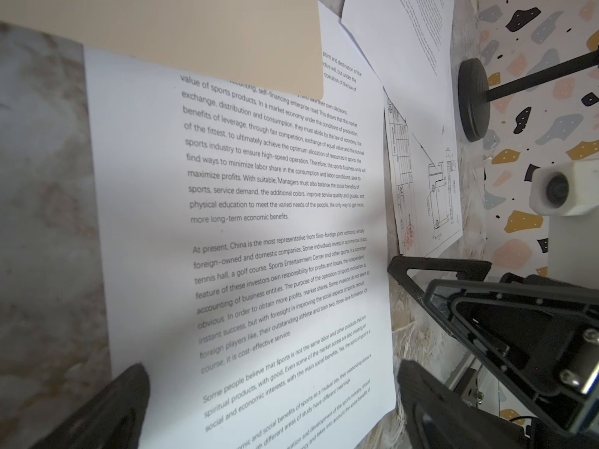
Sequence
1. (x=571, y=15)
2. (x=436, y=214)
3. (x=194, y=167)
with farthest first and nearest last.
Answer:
1. (x=571, y=15)
2. (x=436, y=214)
3. (x=194, y=167)

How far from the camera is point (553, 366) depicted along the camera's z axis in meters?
0.135

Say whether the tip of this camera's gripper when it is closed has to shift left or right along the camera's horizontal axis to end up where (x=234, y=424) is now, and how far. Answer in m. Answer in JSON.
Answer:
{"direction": "left", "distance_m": 0.021}

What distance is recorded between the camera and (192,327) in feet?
0.338

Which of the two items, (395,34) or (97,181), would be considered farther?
(395,34)

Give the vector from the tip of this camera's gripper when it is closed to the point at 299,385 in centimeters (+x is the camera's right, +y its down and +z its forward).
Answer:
(1.0, 3.5, 5.6)

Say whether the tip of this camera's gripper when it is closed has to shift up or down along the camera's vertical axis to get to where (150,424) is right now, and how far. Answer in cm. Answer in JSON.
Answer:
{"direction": "down", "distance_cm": 1.8}

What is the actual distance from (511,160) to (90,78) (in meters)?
0.661

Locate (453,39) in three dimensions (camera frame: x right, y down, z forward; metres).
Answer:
(0.215, -0.243, 0.390)

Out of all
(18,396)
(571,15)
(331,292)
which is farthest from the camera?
(571,15)

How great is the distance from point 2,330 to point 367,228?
0.667 ft

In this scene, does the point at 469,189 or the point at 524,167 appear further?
the point at 524,167

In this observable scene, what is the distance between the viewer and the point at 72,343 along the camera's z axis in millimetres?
74

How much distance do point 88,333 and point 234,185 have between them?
7.9 cm

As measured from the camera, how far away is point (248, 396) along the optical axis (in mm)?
122

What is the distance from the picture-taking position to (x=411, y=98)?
27.6 centimetres

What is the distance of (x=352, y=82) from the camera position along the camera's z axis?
0.198 meters

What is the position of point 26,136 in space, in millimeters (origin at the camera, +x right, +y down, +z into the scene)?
(-83, -25, 69)

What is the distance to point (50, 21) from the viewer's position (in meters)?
0.074

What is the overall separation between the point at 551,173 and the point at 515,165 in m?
0.422

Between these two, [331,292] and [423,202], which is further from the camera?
[423,202]

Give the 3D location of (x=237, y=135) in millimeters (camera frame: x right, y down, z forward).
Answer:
(-31, -41, 123)

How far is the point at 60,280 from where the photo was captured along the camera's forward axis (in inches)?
2.87

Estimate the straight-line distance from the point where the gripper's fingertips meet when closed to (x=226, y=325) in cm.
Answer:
3.5

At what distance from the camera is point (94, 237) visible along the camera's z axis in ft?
0.263

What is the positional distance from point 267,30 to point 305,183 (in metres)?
0.079

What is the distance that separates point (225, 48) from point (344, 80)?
0.328ft
